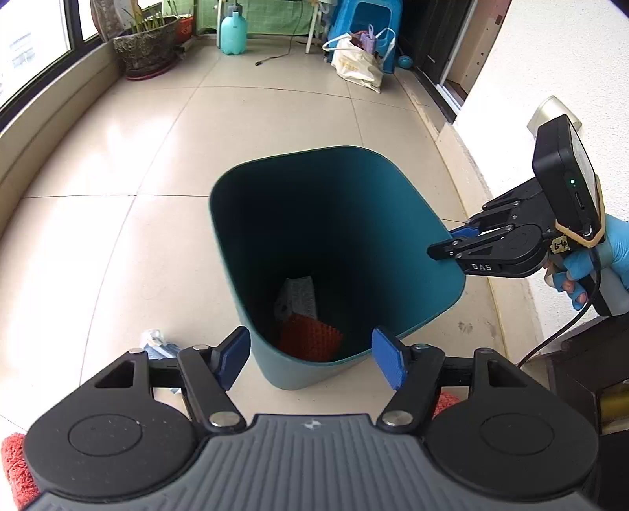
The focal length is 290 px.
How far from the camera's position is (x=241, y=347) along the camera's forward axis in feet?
0.38

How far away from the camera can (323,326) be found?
38.7cm

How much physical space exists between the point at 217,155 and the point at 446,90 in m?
1.08

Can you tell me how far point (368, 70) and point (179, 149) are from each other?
2.694ft

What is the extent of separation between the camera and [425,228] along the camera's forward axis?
1.014 feet

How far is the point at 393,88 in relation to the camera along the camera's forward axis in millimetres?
1139

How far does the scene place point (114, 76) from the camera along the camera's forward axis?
2.969ft

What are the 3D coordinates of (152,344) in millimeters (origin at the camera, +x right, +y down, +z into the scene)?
(-258, 132, 409)

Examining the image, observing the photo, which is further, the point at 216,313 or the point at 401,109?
the point at 401,109

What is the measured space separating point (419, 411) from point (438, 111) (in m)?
1.24

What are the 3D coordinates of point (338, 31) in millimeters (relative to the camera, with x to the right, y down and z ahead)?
(129, -1120, 1084)

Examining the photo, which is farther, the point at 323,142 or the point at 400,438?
the point at 323,142

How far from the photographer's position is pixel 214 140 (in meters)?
0.75

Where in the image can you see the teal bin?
(338,252)

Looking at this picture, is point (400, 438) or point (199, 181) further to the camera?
point (199, 181)

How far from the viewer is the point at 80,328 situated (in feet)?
1.40

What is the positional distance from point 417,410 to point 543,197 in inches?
9.92

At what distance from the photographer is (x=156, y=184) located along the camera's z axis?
2.073 ft
